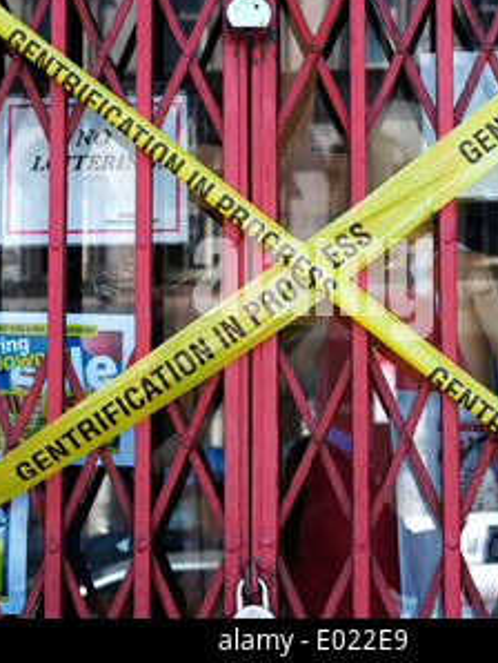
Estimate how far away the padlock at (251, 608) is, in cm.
320.9
